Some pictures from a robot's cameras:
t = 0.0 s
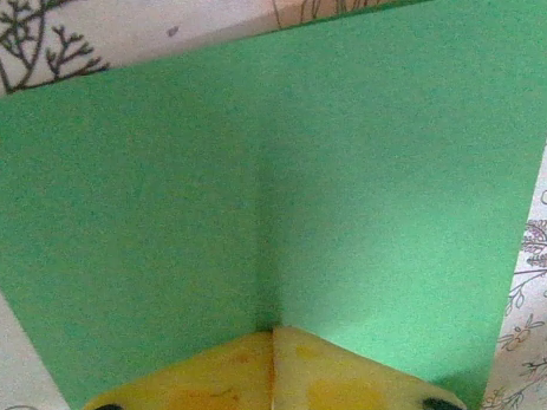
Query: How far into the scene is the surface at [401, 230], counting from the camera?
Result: Around 8.9 cm.
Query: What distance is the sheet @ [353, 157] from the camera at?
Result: Around 7.6 cm.
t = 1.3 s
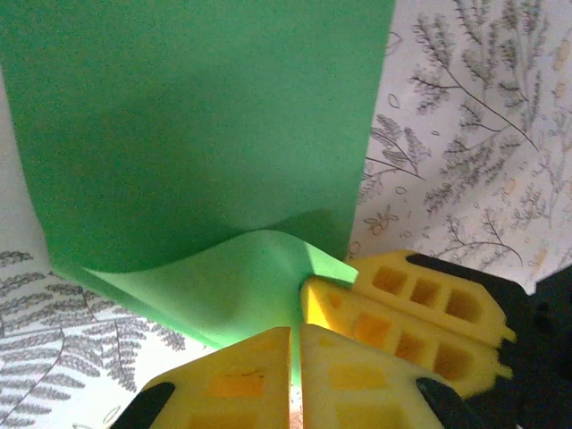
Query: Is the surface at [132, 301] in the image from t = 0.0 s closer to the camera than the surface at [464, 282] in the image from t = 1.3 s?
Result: Yes.
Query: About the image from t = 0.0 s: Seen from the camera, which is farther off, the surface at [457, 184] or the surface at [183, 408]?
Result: The surface at [457, 184].
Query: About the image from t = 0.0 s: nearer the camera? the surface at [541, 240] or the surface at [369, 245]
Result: The surface at [369, 245].
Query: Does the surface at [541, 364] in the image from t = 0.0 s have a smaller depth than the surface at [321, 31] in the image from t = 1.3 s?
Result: No.
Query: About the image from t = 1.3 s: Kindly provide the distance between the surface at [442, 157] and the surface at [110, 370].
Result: Around 14.9 cm.
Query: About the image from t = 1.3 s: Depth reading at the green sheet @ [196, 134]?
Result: Around 9.4 cm.
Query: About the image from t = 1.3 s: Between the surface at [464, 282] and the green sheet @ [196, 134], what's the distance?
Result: Around 9.6 cm.
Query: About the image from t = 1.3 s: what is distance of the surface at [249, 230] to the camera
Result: Around 11.3 cm.
